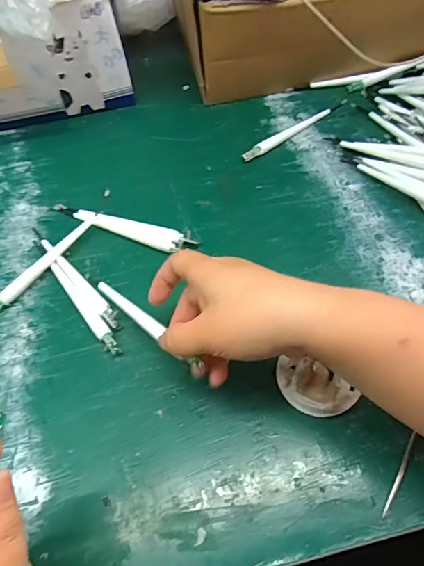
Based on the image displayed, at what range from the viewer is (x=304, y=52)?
1.623ft

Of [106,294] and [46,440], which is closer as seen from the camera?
[46,440]

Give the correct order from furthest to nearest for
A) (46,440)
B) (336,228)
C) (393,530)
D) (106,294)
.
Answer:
1. (336,228)
2. (106,294)
3. (46,440)
4. (393,530)

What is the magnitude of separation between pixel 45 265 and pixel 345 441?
0.292m

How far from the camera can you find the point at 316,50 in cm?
49.3

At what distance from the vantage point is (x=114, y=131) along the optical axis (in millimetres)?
511

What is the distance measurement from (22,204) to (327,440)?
1.208ft

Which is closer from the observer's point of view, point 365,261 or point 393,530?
point 393,530

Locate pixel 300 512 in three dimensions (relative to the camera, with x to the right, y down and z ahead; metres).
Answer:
(0.057, 0.147, 0.277)

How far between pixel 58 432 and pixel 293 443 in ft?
0.552

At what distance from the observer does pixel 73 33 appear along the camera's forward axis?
449mm

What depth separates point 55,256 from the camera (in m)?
0.401

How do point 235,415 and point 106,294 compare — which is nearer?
point 235,415

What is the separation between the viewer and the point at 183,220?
1.396 ft

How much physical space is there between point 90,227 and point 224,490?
26.7 centimetres

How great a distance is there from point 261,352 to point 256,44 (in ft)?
1.236

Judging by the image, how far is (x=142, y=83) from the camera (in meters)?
0.569

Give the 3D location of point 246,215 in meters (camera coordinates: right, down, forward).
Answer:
(0.034, -0.067, 0.426)

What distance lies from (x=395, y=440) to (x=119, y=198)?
12.96 inches

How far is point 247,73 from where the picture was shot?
1.657 ft

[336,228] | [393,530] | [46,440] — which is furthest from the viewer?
[336,228]

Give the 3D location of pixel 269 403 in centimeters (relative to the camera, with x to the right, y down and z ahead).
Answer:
(4.2, 8.8, 31.6)

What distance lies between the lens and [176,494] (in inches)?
11.30
